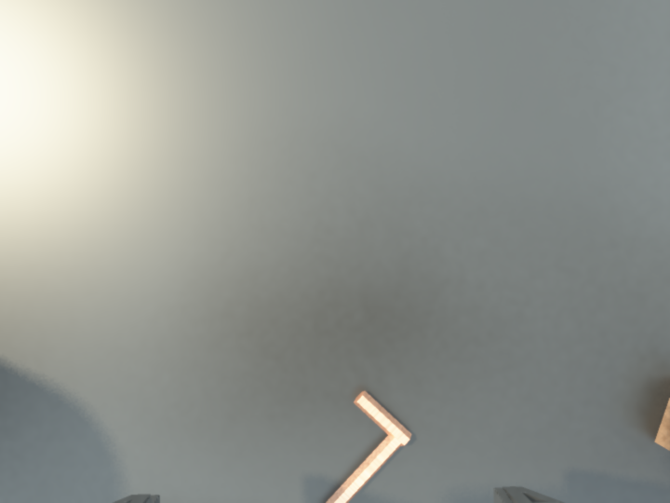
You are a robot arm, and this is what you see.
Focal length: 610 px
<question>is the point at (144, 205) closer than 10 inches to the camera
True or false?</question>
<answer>true</answer>
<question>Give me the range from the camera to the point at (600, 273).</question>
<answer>about 7.7 inches</answer>
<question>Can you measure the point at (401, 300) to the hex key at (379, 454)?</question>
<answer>about 1.9 inches</answer>
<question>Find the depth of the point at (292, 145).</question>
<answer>about 7.6 inches</answer>
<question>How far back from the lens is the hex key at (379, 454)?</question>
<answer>about 7.5 inches</answer>
